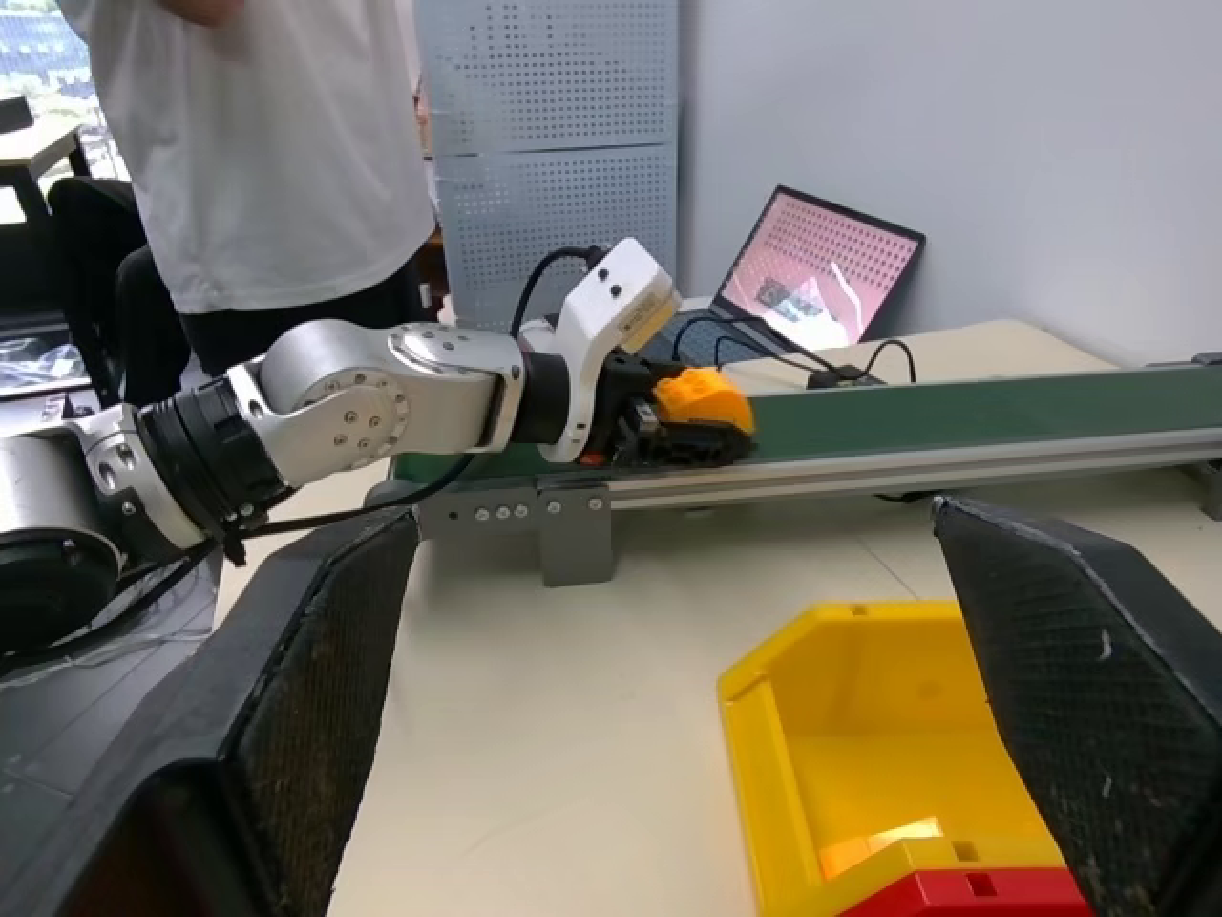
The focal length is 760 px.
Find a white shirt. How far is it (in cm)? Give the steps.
Pixel: (287, 134)
Edges: (124, 160), (415, 123)
Size in the image = √((415 - 124)² + (160 - 123)²) = 293 px
True size ≈ 34.0 cm
Distance = focal length × true size / size in the image = 760 × 34.0 / 293 = 88.2 cm
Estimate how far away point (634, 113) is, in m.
1.390
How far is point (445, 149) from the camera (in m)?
1.343
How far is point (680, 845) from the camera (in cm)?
31.5
